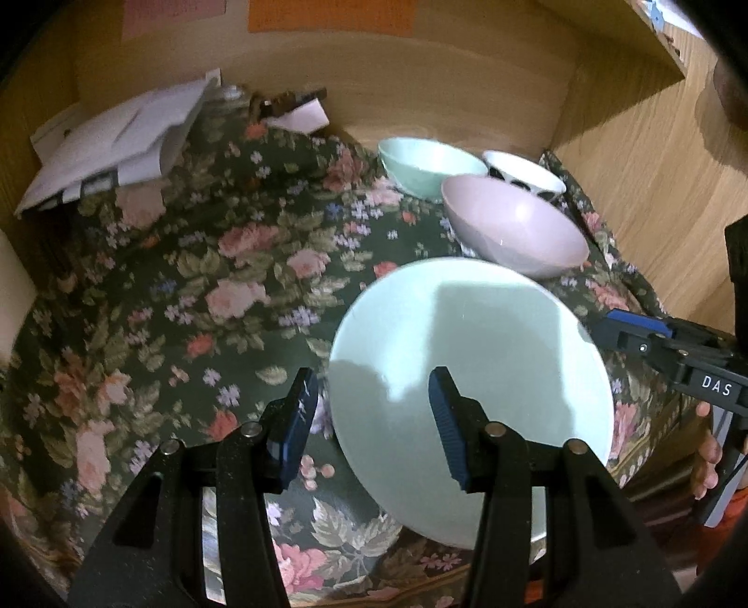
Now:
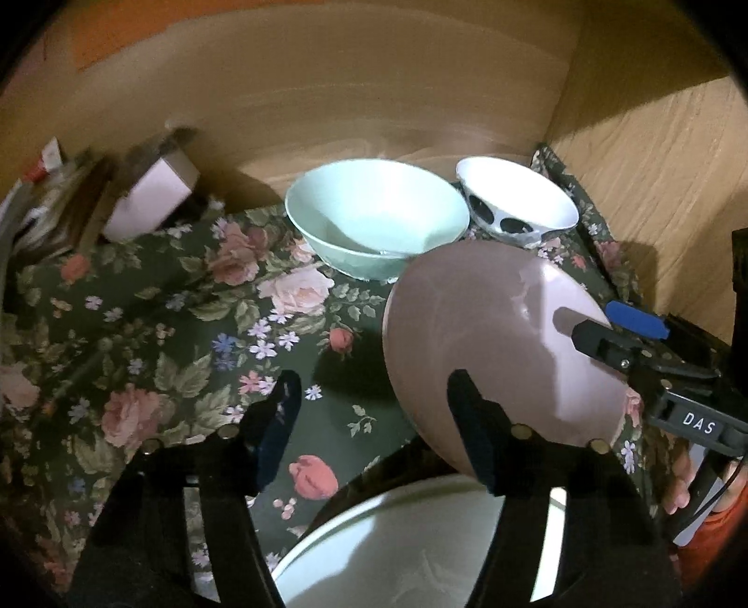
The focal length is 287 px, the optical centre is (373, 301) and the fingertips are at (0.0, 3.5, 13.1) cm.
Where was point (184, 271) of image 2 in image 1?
[316, 164]
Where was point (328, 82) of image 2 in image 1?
[407, 87]
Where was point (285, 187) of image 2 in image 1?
[370, 147]
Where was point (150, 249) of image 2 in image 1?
[302, 143]
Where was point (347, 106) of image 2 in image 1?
[416, 104]
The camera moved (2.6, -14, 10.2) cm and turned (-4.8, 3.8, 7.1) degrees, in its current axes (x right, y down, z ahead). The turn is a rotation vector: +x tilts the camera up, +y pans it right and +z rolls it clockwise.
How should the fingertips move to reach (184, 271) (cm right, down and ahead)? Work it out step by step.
In image 1: (316, 164)
Lens distortion: too large to triangulate
Depth by eye ~ 16.0 cm
Right of the camera ~ -12.6 cm
Down from the camera ~ -2.0 cm
Offset = (right, down, depth) - fingertips = (-12.6, -2.0, 16.0) - (0.0, 3.5, 13.1) = (-12.6, -5.5, 2.9) cm
Would closing now pinch that exact spot? no
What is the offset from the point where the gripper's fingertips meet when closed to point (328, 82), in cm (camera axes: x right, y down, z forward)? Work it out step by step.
In image 1: (407, 87)
Lens distortion: too large to triangulate
Depth by eye ~ 18.5 cm
Right of the camera ~ -3.8 cm
Down from the camera ~ -18.2 cm
Offset = (right, down, depth) - fingertips = (-3.8, -18.2, 18.5) - (0.0, 3.5, 13.1) = (-3.8, -21.7, 5.4) cm
Would closing now pinch that exact spot? no
